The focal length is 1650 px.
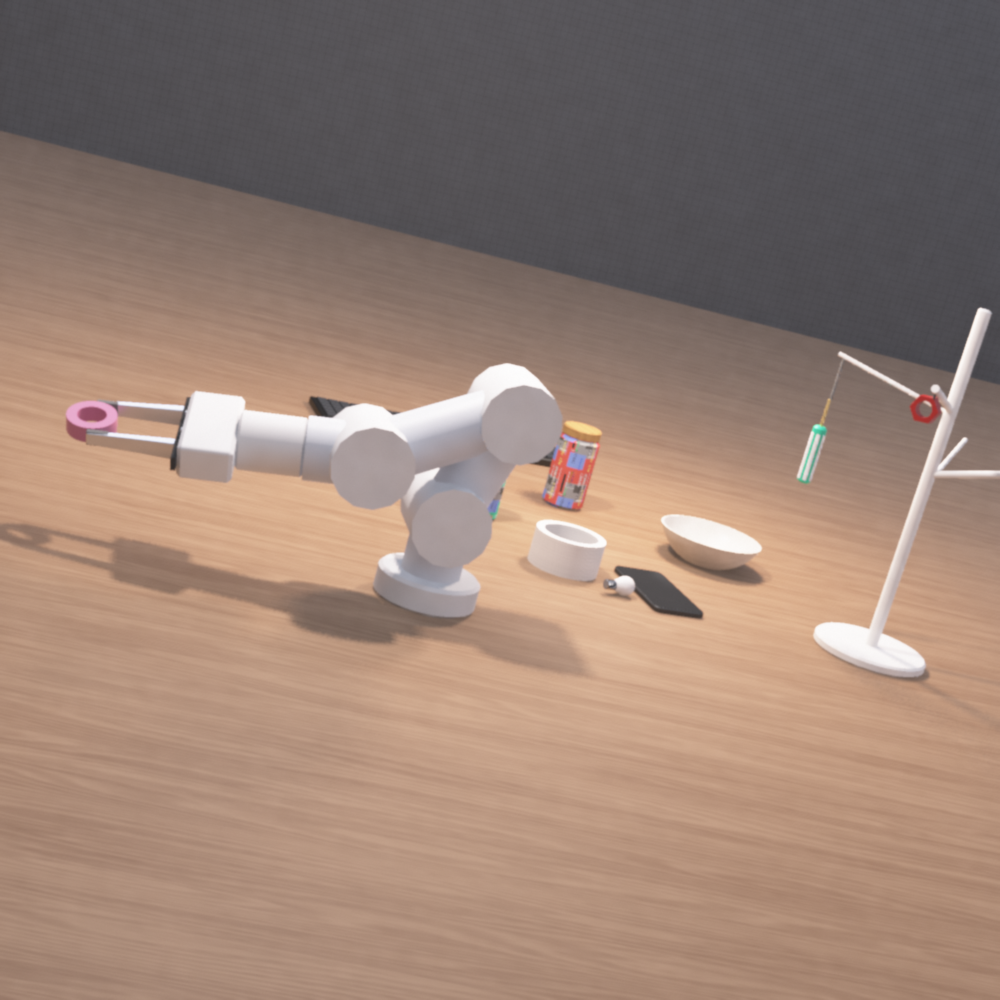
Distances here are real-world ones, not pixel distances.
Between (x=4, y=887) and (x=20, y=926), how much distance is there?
0.158ft

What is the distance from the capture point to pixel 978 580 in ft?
9.125

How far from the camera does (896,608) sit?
8.089ft

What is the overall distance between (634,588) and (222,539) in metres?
0.565

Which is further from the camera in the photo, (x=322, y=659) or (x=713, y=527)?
(x=713, y=527)

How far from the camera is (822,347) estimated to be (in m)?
5.387

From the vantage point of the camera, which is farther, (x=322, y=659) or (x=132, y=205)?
(x=132, y=205)

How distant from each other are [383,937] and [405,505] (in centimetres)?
77.8

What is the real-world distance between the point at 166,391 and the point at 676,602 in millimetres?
904

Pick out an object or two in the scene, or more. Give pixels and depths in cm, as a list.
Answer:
- nut (932, 403): 202.8 cm
- screwdriver (813, 450): 220.3 cm

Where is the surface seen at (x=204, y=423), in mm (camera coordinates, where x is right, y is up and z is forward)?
(-323, 84, 1801)

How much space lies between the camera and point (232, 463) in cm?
177.4

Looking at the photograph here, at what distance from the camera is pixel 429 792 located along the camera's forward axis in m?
1.449

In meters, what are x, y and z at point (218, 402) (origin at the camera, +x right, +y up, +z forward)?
(-0.314, 0.109, 1.839)

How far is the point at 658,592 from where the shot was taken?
2191 mm

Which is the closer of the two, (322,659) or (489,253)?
(322,659)

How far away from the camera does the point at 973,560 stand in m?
2.919

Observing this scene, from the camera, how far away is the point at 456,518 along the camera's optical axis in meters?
1.865
